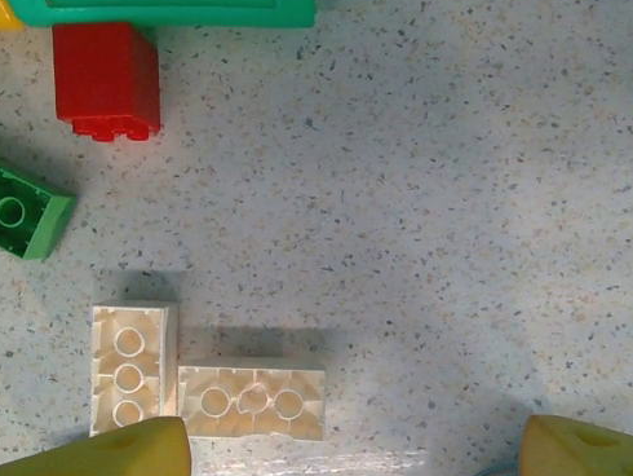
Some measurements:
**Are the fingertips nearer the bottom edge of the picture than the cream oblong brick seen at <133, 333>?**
Yes.

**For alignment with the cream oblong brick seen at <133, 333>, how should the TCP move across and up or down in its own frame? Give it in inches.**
3.7 in to the left and 2.2 in down.

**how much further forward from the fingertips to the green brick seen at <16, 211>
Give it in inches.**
5.5 in.

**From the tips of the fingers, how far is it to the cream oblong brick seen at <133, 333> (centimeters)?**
15.7 cm.

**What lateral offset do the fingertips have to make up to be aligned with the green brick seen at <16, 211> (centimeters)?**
15.0 cm to the left.

